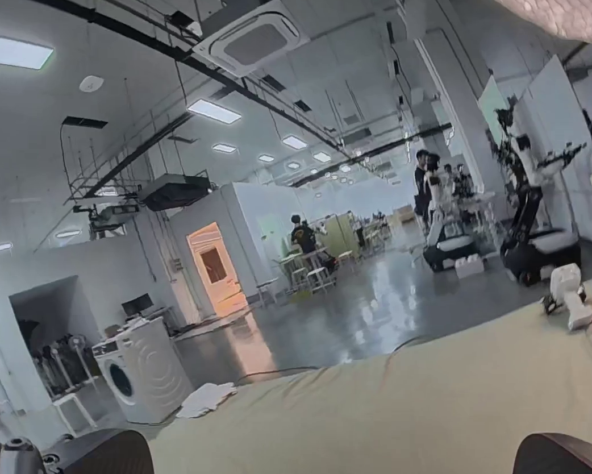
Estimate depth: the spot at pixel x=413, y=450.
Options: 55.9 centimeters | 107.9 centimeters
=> 55.9 centimeters
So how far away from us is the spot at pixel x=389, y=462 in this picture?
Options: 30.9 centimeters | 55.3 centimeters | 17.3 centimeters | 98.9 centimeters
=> 55.3 centimeters
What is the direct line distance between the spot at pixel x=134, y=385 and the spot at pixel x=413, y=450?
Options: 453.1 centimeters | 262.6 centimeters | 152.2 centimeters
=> 262.6 centimeters
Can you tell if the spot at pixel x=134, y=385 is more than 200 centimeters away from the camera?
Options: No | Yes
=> Yes
